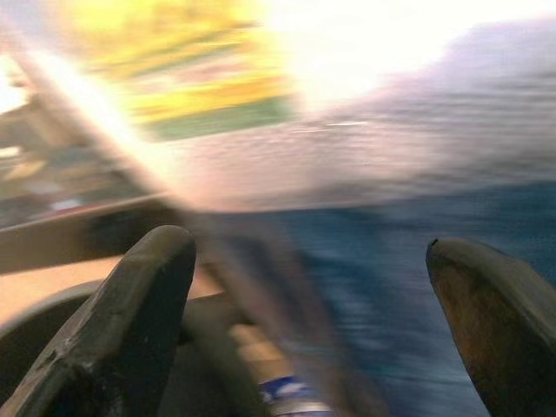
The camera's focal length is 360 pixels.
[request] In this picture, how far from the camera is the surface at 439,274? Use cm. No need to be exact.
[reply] Roughly 9 centimetres
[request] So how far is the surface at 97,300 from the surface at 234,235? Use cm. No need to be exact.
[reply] Roughly 22 centimetres
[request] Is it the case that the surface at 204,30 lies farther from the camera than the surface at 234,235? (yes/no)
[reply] No
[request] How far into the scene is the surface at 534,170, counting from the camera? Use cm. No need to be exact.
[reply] Roughly 18 centimetres
